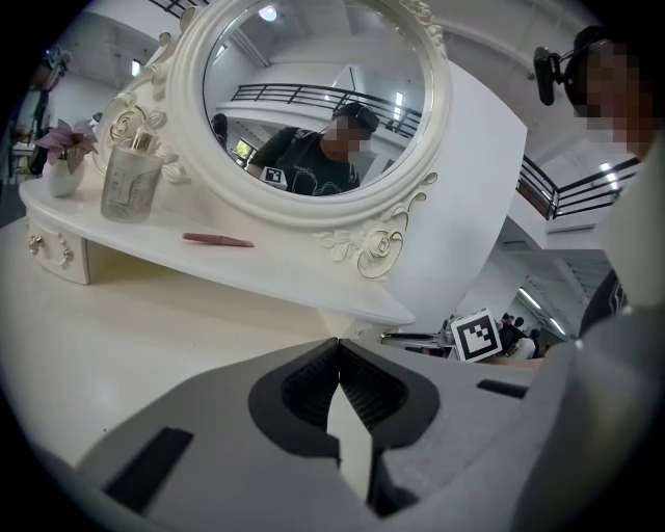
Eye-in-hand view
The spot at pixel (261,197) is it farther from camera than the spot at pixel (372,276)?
No.

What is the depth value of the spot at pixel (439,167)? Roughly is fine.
35 cm.

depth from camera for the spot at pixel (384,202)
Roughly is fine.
29 cm.

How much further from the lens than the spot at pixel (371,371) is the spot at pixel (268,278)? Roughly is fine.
11 cm.

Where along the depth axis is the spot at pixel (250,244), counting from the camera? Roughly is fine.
23 cm.

